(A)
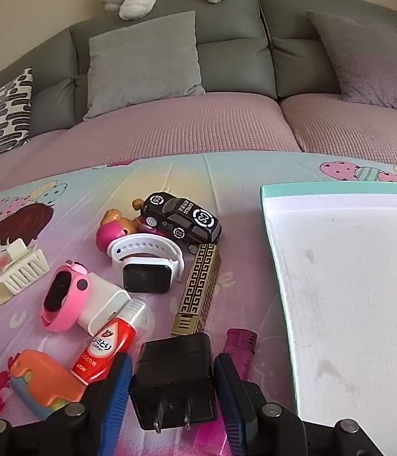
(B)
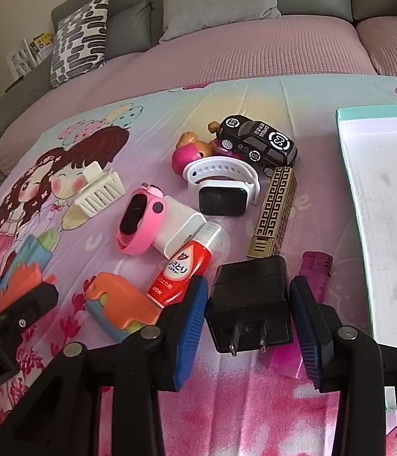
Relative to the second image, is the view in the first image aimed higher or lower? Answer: higher
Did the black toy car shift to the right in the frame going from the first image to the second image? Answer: yes
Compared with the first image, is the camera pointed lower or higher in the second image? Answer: lower
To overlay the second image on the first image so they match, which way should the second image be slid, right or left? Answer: left
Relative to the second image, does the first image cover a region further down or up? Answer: up
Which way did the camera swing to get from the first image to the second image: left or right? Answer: left
